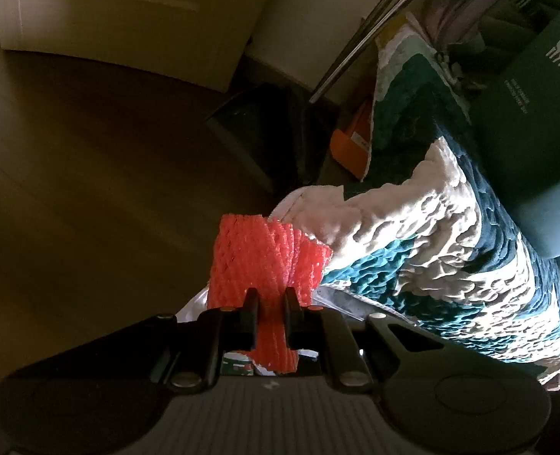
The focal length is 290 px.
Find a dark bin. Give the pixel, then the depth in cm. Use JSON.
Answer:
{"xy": [274, 132], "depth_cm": 64.8}

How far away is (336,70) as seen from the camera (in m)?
0.55

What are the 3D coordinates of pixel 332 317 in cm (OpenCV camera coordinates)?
(1.7, 3.0, 9.1)

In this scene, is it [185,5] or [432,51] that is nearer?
[432,51]

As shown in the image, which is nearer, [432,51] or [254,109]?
[432,51]

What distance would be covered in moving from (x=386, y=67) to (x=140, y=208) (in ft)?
1.60

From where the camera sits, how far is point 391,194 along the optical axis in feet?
0.65

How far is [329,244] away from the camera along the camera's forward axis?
8.29 inches

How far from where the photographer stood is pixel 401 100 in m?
0.28

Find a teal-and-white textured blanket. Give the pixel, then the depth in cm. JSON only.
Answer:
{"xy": [446, 247], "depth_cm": 20.9}

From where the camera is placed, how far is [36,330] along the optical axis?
0.33 metres

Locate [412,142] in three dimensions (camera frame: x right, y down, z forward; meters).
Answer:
(0.121, -0.077, 0.234)

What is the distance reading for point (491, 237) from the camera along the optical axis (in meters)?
0.19

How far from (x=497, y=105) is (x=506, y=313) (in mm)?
247

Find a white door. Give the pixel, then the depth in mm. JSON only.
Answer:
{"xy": [120, 17], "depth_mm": 432}

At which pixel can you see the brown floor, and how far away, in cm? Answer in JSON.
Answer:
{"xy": [82, 163], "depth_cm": 45.7}

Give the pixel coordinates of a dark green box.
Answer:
[534, 132]

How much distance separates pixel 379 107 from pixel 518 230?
0.22 meters

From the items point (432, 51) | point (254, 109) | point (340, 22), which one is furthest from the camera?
point (254, 109)

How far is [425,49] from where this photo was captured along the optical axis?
0.35 meters

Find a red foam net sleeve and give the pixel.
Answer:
[270,257]

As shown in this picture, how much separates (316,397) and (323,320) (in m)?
0.04

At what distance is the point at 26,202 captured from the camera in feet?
1.25
